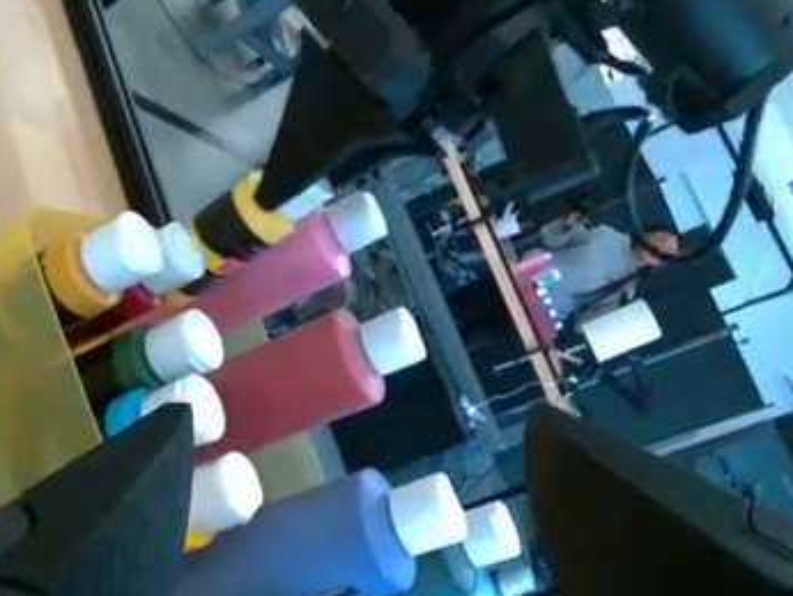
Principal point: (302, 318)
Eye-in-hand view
Q1. How is the yellow bottle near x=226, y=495 positioned relative to the camera? Give its x, y, z in cm, where the axes are x right, y down, z forward.
A1. (-2.7, 7.0, 28.0)

